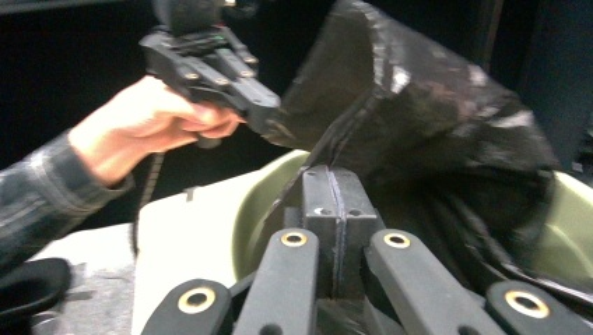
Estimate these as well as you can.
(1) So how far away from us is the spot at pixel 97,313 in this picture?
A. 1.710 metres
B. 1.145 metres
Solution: B.
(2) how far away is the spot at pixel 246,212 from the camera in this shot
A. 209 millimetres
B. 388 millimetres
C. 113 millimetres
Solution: A.
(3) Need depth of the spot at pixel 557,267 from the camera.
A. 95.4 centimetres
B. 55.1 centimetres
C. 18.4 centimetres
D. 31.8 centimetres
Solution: C.
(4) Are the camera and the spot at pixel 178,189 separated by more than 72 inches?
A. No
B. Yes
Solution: A.
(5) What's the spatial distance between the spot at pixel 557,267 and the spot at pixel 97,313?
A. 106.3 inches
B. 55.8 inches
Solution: B.
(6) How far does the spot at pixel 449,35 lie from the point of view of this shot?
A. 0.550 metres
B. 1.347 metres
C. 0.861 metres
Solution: B.
